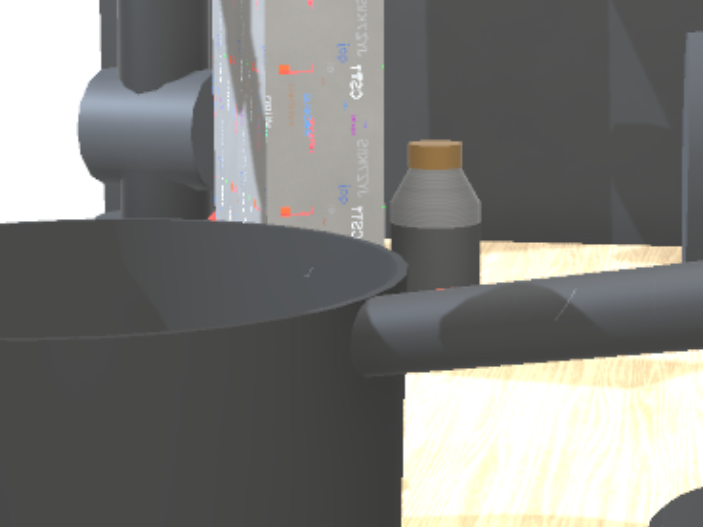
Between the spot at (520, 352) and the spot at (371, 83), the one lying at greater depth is the spot at (371, 83).
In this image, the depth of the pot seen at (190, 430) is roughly 42.5cm.
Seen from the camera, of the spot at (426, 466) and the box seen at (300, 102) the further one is the box seen at (300, 102).
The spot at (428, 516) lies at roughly 63.5cm from the camera.
